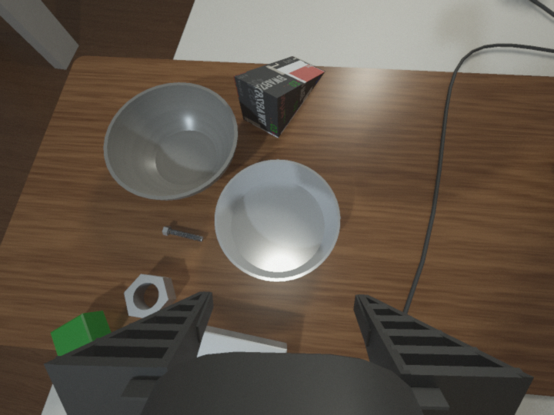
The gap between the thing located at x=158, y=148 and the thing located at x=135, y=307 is 6.2 cm.
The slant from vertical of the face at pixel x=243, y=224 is 90°.
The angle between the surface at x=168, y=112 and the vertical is 35°.
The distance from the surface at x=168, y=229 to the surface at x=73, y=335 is 10.1 cm.
